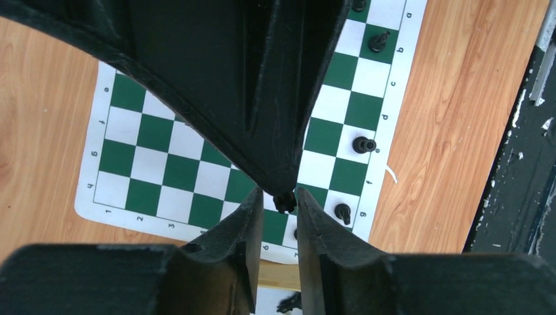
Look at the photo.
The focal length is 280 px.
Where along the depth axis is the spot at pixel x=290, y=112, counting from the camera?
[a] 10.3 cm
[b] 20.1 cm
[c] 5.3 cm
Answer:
[a]
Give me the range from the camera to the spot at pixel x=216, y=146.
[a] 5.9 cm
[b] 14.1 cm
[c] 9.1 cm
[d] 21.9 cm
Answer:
[c]
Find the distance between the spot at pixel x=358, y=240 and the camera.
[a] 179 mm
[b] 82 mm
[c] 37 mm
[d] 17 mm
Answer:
[b]
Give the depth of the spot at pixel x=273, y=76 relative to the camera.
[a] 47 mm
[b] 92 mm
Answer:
[b]
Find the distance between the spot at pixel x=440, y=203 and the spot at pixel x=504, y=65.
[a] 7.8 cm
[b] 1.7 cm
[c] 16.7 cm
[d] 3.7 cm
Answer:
[c]
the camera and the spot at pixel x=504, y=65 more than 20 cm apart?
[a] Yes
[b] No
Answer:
[a]
